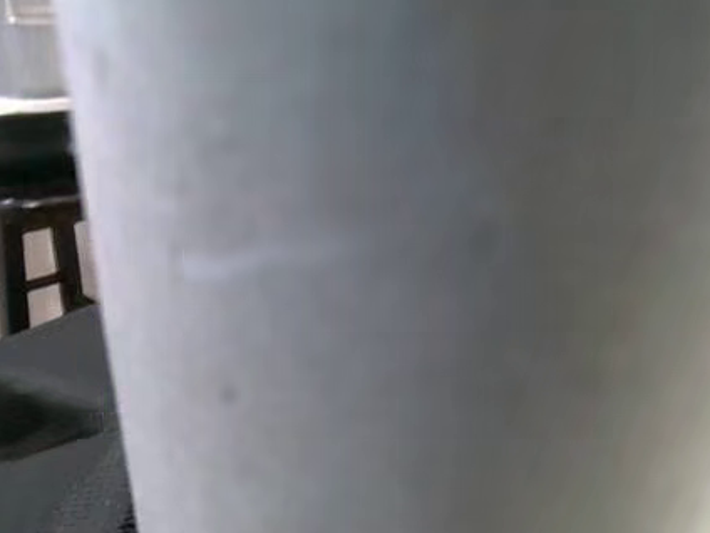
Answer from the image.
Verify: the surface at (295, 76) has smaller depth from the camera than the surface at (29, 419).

Yes

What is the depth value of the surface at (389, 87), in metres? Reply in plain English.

0.046 metres, roughly.

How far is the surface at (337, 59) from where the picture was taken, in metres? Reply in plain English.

Roughly 0.046 metres from the viewpoint.

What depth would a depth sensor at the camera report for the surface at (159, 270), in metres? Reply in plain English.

Roughly 0.056 metres from the viewpoint.

